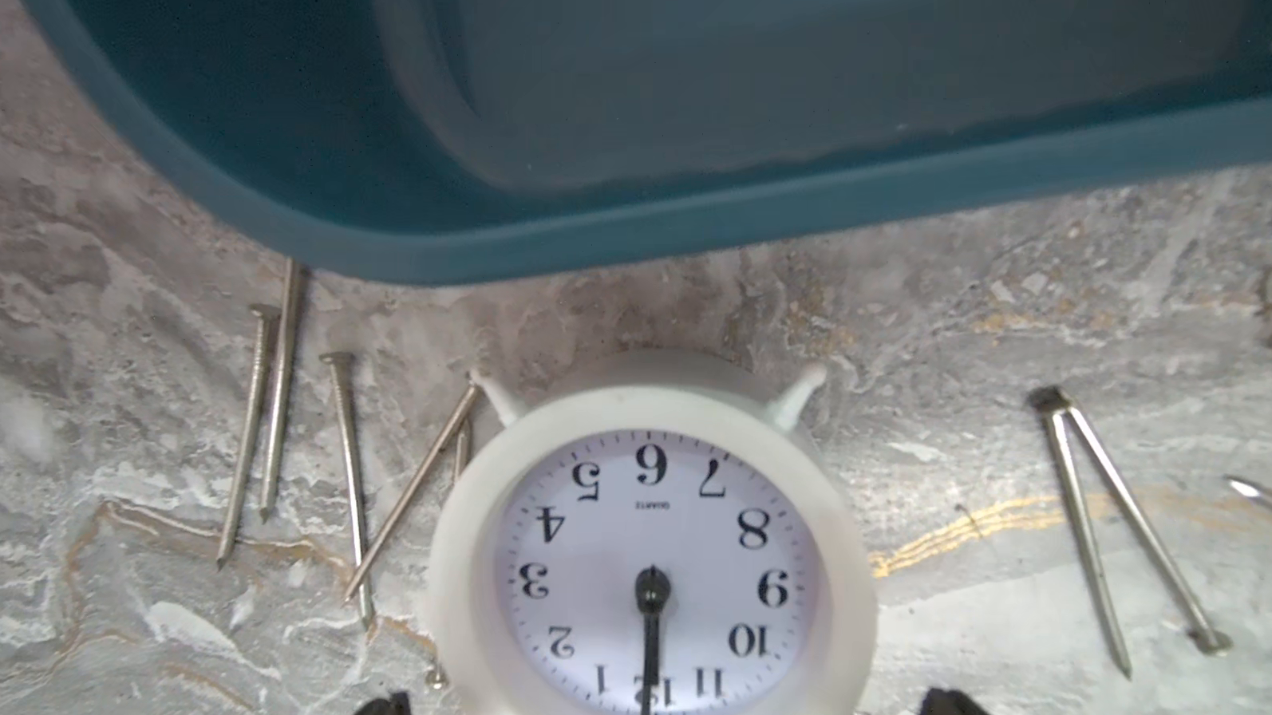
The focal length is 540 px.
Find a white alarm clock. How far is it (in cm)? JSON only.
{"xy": [654, 595], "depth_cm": 10.6}
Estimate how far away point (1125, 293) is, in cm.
11.7
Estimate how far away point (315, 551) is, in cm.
15.0
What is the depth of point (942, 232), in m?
0.117
